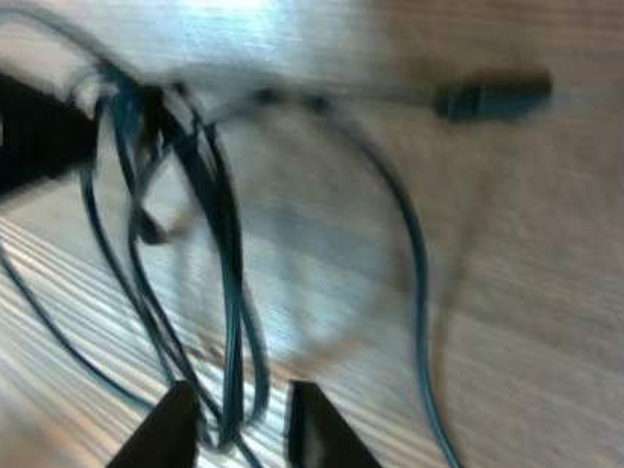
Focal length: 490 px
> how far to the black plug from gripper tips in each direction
0.067 m right, then 0.047 m up, then 0.065 m forward
